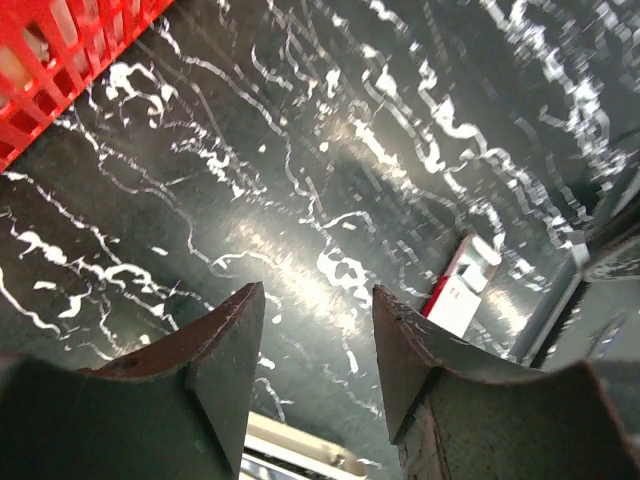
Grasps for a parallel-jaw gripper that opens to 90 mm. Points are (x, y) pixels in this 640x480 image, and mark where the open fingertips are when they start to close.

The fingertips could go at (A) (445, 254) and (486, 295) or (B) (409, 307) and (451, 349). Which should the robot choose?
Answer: A

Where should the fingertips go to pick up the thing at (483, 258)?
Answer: [[438, 262], [485, 301]]

